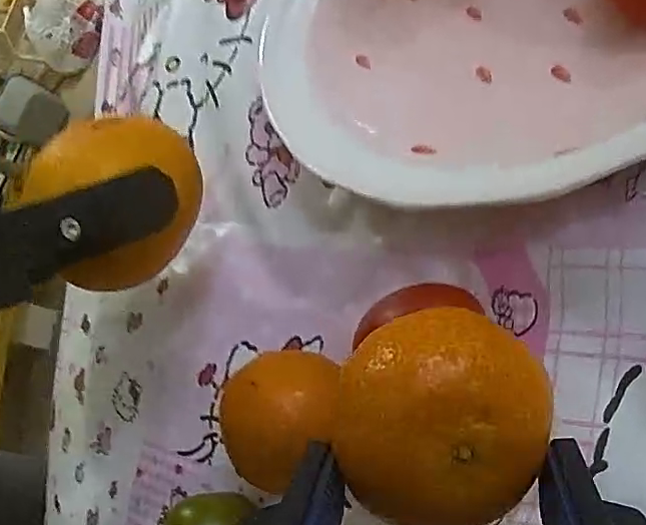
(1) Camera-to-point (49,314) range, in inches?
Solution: roughly 56.1 inches
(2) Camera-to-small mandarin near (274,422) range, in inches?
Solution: roughly 6.3 inches
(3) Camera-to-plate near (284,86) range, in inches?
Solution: roughly 8.4 inches
